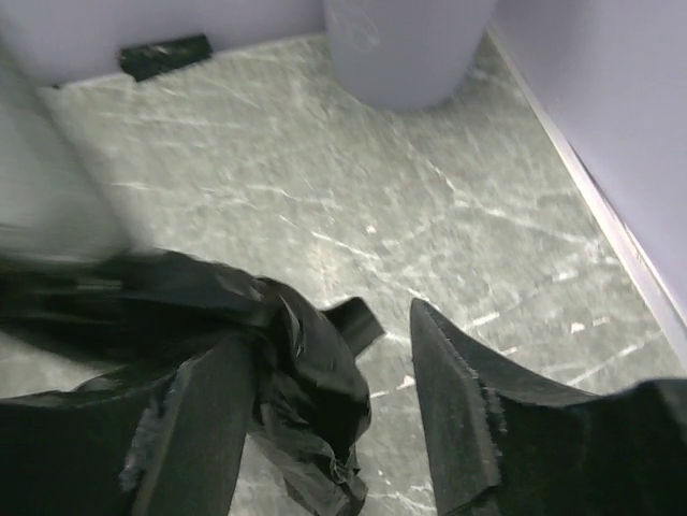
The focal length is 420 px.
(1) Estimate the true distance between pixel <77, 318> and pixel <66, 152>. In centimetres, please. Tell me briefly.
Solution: Straight-line distance, pixel <77, 318> to pixel <66, 152>: 4cm.
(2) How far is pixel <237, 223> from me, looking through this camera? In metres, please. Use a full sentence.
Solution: The z-distance from the camera to pixel <237, 223> is 0.50m.
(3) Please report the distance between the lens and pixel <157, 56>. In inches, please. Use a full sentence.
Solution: From where the picture was taken, pixel <157, 56> is about 23in away.
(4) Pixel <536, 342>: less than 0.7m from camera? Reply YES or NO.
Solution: YES
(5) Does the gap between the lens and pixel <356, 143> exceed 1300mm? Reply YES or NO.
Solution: NO
